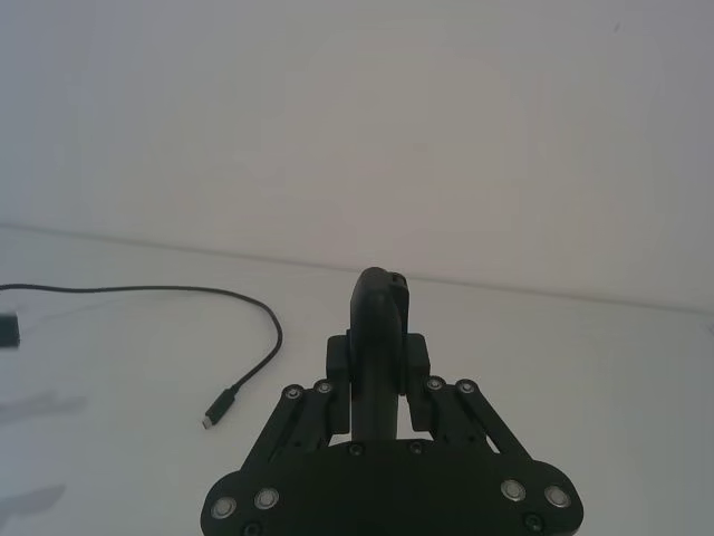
> Could you estimate how far the point at <333, 306> is from the camera? I need it in millimeters. Digits only.
471
> Under 820mm from the camera, the point at <428, 299>? Reply YES or NO.
YES
> please estimate depth for the point at <234, 313>
I need it in millimeters. Digits only.
454
> Which has the larger distance to the camera, the point at <141, 401> or the point at <379, 422>?
point at <141, 401>
> What is the depth value of the point at <297, 222>? I need it in millimeters. Digits only.
582
> How far are the point at <219, 380> and the point at <379, 422> from each other? I need it in millimeters. Digits only.
238
